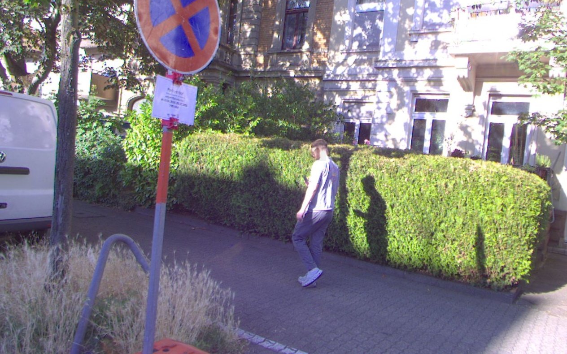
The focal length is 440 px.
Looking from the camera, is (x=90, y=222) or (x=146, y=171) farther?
(x=146, y=171)

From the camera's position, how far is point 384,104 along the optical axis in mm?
13082

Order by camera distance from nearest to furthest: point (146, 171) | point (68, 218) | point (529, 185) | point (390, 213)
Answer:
point (68, 218) → point (529, 185) → point (390, 213) → point (146, 171)

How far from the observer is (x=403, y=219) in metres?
6.09

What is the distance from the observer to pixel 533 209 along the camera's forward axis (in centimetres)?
546

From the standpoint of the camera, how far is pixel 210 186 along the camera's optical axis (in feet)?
27.3

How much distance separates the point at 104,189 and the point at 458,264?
8.14 meters

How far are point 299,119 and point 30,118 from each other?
8.35 meters

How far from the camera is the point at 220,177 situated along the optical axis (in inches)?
320

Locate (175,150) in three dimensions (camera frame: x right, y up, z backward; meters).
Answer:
(-2.17, 0.51, -9.21)

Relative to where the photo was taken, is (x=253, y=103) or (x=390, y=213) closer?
(x=390, y=213)

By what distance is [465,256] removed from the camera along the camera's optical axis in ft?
18.9

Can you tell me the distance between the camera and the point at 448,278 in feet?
19.9

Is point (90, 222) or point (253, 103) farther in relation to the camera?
point (253, 103)

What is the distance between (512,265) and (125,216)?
7.48 m

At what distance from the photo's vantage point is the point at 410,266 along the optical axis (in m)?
6.35

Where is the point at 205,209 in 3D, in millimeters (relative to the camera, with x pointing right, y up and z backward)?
(-1474, -589, -8583)

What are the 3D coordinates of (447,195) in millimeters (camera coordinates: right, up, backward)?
(2187, -240, -5743)

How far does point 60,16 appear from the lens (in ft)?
12.7

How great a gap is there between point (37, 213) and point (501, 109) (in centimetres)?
1544

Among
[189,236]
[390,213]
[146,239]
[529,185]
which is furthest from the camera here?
[189,236]

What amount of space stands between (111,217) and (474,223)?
23.0 feet

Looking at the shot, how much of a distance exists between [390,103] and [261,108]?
13.3 feet
